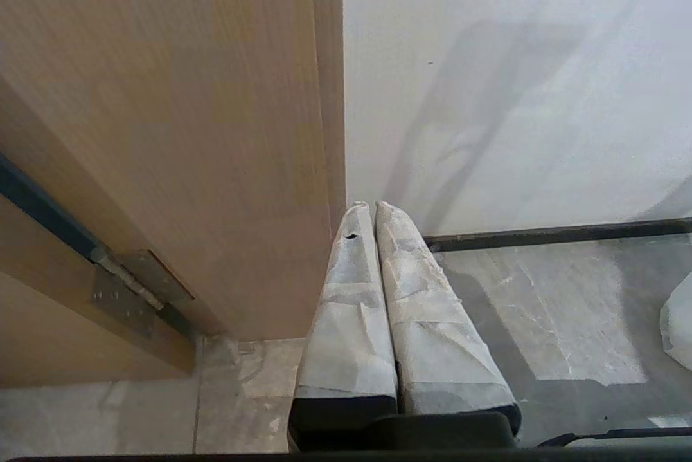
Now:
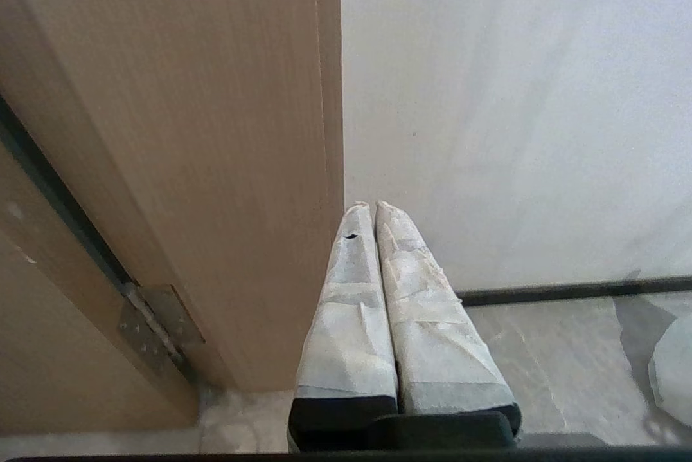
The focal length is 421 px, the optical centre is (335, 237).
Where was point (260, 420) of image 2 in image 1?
[259, 368]
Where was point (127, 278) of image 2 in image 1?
[96, 244]
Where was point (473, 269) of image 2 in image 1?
[485, 211]
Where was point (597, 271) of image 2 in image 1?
[619, 213]
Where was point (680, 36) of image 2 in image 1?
out of view
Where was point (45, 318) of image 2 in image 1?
[1, 299]
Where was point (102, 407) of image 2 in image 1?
[92, 365]
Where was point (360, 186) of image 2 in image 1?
[362, 126]
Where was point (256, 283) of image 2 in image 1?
[243, 248]
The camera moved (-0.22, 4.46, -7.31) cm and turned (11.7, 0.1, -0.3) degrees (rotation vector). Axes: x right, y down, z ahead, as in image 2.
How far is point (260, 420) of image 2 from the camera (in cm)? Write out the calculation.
Same point in image 1: (259, 368)
Lens distortion: small
With the camera's turn undone = (259, 368) rotated by (-11.7, -0.1, 0.3) degrees = (250, 470)
Disparity in y = 470 − 420 = 50 px
Pixels from centre = 470 − 237 = 233 px
Depth = (focal length × move down − pixels from centre × move ahead) / disparity = (421 × 4.46 − 233 × (-7.31)) / 50 = (1877.66 − (-1703.23)) / 50 = 3580.89 / 50 = 71.6 cm
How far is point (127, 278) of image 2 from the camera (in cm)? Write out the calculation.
Same point in image 1: (96, 244)
Lens distortion: small
With the camera's turn undone = (96, 244) rotated by (-11.7, -0.1, 0.3) degrees = (89, 330)
Disparity in y = 330 − 278 = 52 px
Pixels from centre = 330 − 237 = 93 px
Depth = (focal length × move down − pixels from centre × move ahead) / disparity = (421 × 4.46 − 93 × (-7.31)) / 52 = (1877.66 − (-679.83)) / 52 = 2557.49 / 52 = 49.2 cm
